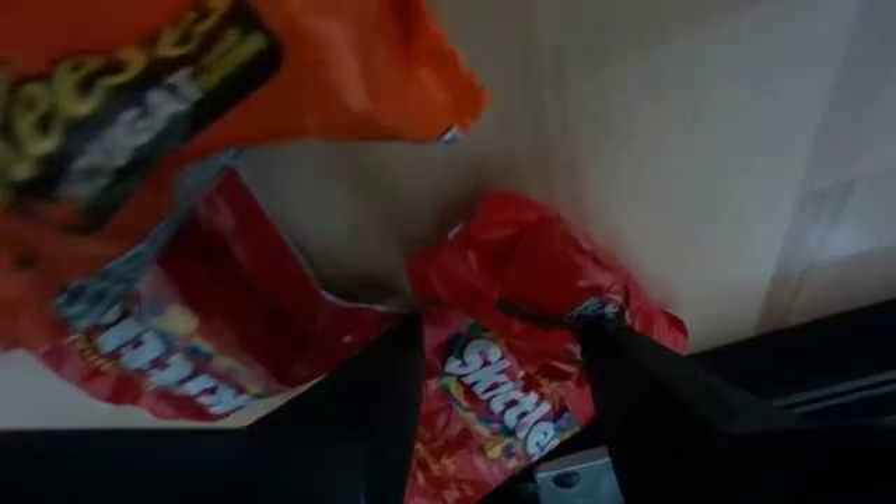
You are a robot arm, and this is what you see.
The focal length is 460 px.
Work out how far left or right the red pack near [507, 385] is from the claw. -> 0.2 cm to the right
